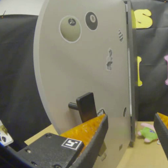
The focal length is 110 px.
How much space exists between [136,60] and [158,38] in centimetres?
55.0

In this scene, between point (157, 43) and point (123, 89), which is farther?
point (157, 43)

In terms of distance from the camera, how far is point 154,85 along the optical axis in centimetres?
76.0

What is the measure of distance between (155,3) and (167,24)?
311 millimetres

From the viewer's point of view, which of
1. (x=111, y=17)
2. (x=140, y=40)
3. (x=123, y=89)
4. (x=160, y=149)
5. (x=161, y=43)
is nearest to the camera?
(x=111, y=17)

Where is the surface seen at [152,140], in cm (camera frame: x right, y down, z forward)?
(37.4, 43.9, 48.7)

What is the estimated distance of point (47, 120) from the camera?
1.269 m

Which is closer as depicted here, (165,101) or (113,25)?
(113,25)

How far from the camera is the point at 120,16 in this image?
293 mm

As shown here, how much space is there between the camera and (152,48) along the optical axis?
2.286ft

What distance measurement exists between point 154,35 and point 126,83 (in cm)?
66.6

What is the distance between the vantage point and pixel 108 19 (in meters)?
0.238

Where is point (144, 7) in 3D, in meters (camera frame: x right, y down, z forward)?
(0.469, -0.843, 0.624)

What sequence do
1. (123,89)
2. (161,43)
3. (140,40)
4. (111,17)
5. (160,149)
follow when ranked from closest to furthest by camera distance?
1. (111,17)
2. (123,89)
3. (160,149)
4. (161,43)
5. (140,40)

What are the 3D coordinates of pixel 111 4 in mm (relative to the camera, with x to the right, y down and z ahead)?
(53, -283, 234)

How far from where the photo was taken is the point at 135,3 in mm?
662

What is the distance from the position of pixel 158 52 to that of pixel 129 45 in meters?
0.545

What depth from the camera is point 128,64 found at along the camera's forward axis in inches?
15.06

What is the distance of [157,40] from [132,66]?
0.588m

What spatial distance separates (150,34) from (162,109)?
0.825 meters

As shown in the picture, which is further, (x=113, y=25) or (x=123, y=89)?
(x=123, y=89)

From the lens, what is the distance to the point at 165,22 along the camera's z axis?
22.05 inches

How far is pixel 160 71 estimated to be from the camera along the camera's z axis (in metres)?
0.704
